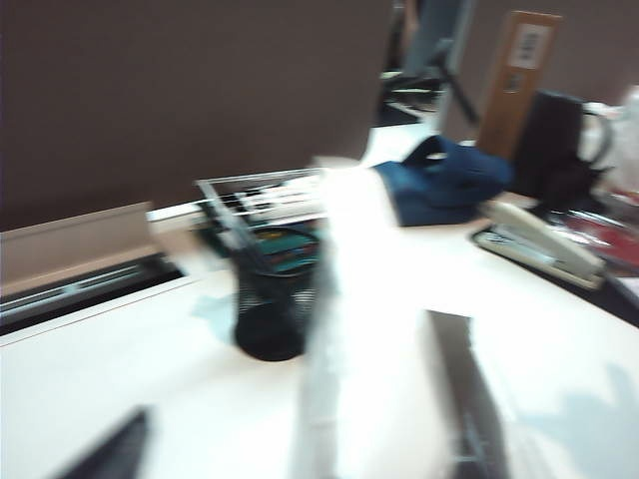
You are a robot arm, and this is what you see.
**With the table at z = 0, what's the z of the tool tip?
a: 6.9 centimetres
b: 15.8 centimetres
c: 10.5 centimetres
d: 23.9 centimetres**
d

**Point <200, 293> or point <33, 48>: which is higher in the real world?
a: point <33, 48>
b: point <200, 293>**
a

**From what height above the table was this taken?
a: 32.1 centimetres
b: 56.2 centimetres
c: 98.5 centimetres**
a

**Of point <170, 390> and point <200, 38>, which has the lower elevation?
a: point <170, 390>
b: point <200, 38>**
a

